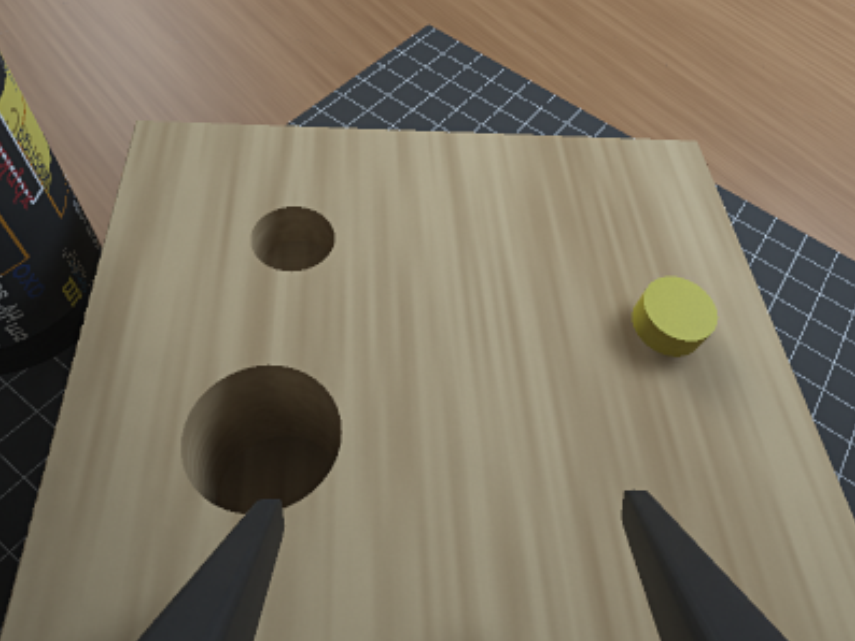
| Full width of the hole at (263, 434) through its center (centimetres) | 3.6 |
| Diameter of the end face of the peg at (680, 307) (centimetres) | 2.1 |
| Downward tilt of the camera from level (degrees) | 59 |
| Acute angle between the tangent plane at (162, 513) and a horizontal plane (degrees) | 0 |
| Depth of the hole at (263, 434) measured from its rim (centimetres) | 4.8 |
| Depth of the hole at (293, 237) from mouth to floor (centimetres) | 1.6 |
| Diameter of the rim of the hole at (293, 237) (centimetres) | 2.3 |
